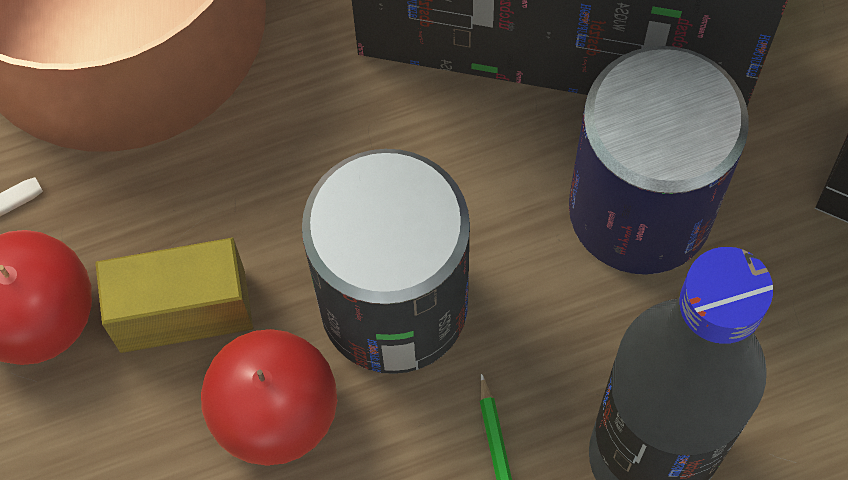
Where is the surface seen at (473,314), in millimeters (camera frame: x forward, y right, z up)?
(779, 25, -37)

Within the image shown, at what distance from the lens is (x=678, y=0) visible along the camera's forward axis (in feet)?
2.366

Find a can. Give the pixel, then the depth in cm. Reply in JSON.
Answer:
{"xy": [389, 259], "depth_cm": 67.3}

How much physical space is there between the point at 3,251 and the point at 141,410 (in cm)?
10.3

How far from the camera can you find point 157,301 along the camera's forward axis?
2.413 feet

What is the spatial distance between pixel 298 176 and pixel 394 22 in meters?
0.094

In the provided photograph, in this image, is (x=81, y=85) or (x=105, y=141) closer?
(x=81, y=85)

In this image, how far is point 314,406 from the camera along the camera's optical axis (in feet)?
2.338

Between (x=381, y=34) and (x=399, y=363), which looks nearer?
(x=399, y=363)

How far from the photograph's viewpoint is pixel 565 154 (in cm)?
81.2

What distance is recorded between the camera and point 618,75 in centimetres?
70.5

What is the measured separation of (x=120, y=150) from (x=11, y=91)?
72 mm

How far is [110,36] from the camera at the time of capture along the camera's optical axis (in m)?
0.839

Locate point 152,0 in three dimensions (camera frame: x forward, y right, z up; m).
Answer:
(0.847, -0.148, 0.131)

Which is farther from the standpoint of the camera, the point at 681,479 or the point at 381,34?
the point at 381,34

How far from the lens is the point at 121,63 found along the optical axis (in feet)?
2.405

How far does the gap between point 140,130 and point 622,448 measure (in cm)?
30.5

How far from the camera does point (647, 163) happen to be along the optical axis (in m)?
0.688

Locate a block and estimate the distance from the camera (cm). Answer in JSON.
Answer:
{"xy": [174, 295], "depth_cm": 73.6}
